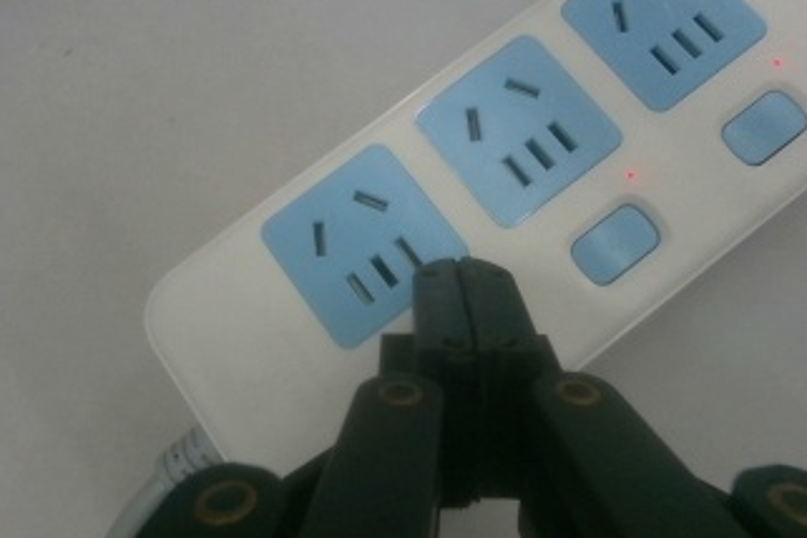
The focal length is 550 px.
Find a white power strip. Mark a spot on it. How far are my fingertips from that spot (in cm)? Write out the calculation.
Where the fingertips would meet: at (452, 298), depth ≈ 11.2 cm
White power strip: at (597, 152), depth ≈ 11.7 cm
Ahead = object depth - fingertip depth = 11.7 - 11.2 = 0.5 cm
Right of the fingertips ≈ 3.2 cm
Down from the fingertips ≈ -3.1 cm
Total distance = √(ahead² + right² + down²) = √(0.5² + 3.2² + (-3.1)²) = 4.5 cm
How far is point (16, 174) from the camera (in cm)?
15.8
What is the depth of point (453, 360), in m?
0.077
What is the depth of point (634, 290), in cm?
11.2
